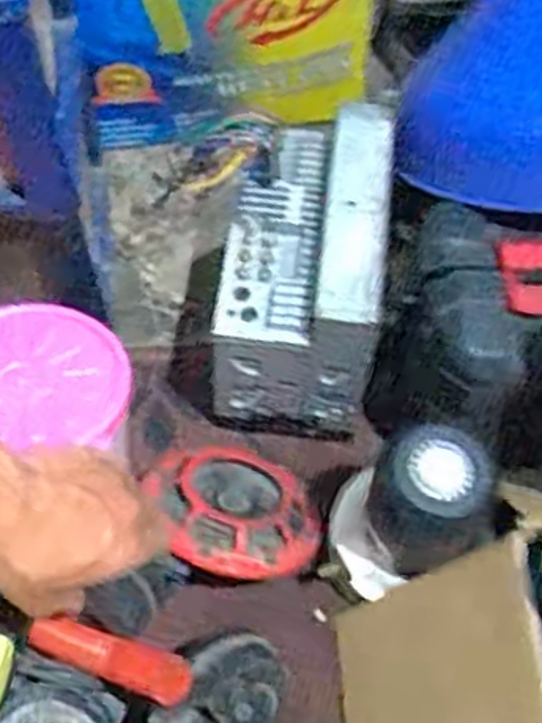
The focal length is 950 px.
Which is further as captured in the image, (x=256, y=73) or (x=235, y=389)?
(x=256, y=73)

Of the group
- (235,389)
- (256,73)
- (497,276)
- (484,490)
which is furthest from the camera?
(256,73)

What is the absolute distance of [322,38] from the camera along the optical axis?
71.6cm

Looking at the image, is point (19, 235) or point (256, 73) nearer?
point (19, 235)

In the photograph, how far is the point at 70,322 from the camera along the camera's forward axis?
597mm

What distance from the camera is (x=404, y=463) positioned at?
505mm

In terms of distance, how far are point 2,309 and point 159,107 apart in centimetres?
24.1

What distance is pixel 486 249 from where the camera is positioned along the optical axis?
1.880 feet

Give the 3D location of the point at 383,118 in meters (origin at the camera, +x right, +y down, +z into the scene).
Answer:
(0.074, -0.162, 0.631)

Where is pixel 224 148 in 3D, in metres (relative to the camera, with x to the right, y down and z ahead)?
(-0.031, -0.138, 0.612)

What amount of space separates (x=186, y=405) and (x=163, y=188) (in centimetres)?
16.0

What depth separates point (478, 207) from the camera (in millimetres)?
595

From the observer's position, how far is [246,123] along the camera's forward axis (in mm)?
622

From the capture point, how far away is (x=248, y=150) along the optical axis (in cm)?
60.9

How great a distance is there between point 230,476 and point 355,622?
12.6 cm

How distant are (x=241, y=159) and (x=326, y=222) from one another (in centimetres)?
7.1

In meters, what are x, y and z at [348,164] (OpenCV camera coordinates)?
(0.050, -0.128, 0.613)

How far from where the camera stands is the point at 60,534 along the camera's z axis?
0.442 m

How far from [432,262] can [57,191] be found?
23.0 centimetres

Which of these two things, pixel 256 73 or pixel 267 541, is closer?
pixel 267 541

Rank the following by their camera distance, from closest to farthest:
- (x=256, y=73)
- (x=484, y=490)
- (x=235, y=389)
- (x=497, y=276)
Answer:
(x=484, y=490), (x=497, y=276), (x=235, y=389), (x=256, y=73)

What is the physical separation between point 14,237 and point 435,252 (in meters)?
0.263

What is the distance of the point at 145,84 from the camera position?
0.726 metres
